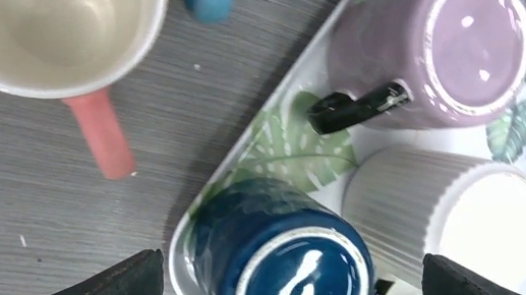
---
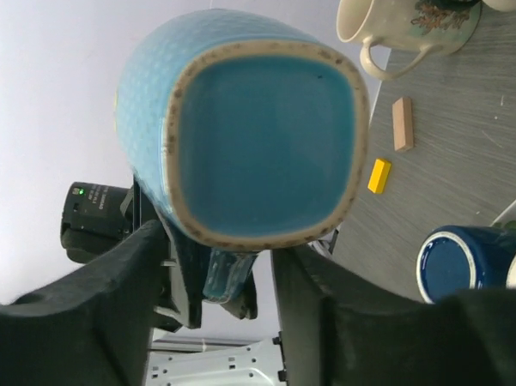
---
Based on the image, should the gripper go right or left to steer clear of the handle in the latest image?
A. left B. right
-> A
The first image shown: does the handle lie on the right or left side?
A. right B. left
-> B
